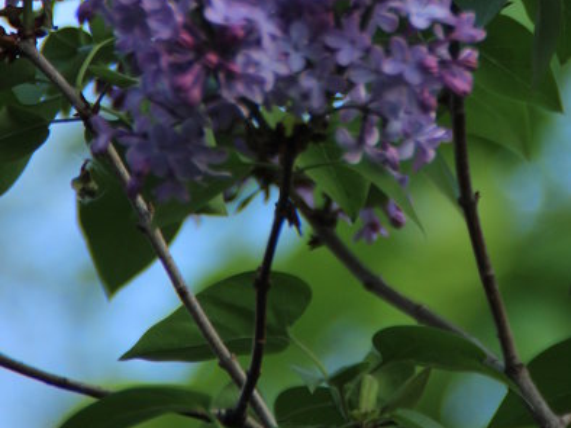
Of the pair point <421, 90> and the green leaf at <226, 319>, the one farther out is the green leaf at <226, 319>.
Along the camera's viewing axis, the thin twig at <160, 245> is 26.4 in out.
From the viewpoint of this photo, point <313, 95> is 22.3 in away.
The camera depth at point <290, 74> is 22.4 in.
The range from the camera to point <187, 134> is 22.7 in.
